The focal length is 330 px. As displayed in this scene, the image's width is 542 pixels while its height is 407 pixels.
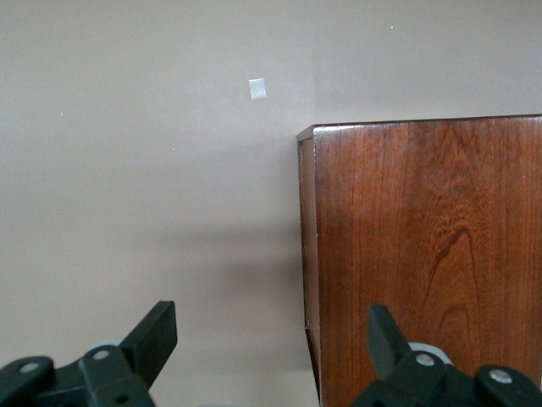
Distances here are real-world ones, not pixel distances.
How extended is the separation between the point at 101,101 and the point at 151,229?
0.722 feet

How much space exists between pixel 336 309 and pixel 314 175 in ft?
0.483

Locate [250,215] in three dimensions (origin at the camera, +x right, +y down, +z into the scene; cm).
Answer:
(-3.9, 1.4, 55.2)

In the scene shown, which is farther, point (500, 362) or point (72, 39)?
point (72, 39)

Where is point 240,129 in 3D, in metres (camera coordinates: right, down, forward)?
(-0.054, -0.126, 0.530)

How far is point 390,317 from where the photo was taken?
5.26 inches

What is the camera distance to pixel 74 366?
112mm

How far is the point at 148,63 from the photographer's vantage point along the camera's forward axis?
0.512 m

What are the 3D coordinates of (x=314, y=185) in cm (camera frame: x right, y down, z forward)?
(4.2, -2.2, 33.7)

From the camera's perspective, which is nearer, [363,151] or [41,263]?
[363,151]

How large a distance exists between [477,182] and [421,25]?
311 millimetres

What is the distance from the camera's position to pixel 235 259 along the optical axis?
1.847ft

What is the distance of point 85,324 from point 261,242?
13.70 inches

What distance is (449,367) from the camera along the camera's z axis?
105mm

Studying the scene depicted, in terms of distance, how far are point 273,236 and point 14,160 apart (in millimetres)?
444

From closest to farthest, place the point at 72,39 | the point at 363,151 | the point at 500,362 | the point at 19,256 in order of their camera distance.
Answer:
the point at 363,151
the point at 500,362
the point at 72,39
the point at 19,256

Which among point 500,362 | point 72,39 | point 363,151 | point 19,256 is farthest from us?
point 19,256

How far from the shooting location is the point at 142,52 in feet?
1.672

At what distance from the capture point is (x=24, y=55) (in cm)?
50.8

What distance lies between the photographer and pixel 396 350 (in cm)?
11.3

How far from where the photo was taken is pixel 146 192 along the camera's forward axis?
54.4 cm

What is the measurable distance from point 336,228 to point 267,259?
24.4 centimetres

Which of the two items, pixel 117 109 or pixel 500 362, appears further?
pixel 117 109
